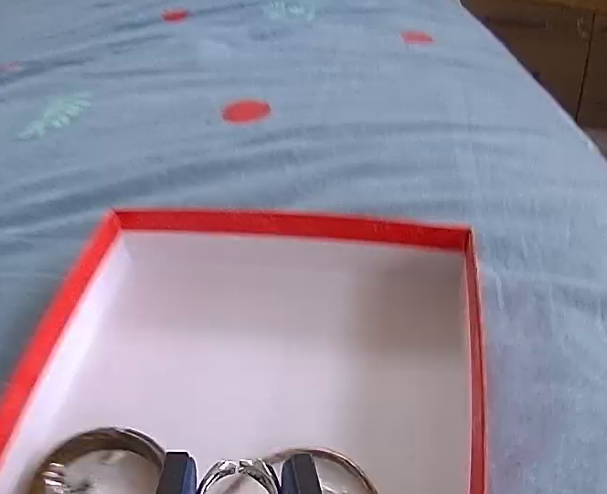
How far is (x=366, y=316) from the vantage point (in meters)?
0.288

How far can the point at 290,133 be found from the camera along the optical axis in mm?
454

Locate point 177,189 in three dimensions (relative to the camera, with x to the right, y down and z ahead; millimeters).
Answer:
(-89, -42, 396)

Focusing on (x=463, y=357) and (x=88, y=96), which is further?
(x=88, y=96)

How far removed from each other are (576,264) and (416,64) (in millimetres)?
346

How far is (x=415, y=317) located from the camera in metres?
0.282

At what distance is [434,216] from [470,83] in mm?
269

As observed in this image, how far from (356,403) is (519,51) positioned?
148.5 cm

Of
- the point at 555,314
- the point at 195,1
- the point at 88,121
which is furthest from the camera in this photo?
the point at 195,1

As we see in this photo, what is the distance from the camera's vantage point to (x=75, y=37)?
74.6 centimetres

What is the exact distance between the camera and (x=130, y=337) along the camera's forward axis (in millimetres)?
289

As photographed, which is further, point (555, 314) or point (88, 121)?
point (88, 121)

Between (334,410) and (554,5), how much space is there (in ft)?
4.959

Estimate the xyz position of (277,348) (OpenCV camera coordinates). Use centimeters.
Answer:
(-1.3, 5.0, 27.8)

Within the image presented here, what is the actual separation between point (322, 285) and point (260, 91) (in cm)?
29.4

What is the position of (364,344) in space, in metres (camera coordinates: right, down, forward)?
(0.030, 0.048, 0.275)

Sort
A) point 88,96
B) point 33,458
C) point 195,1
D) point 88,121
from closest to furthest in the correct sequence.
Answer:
point 33,458 < point 88,121 < point 88,96 < point 195,1

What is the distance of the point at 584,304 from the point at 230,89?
15.29 inches

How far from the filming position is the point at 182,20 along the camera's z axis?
2.493ft

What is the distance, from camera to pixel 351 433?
0.782 feet

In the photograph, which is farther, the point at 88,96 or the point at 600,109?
the point at 600,109

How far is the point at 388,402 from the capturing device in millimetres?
248

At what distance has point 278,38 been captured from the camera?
0.674 meters
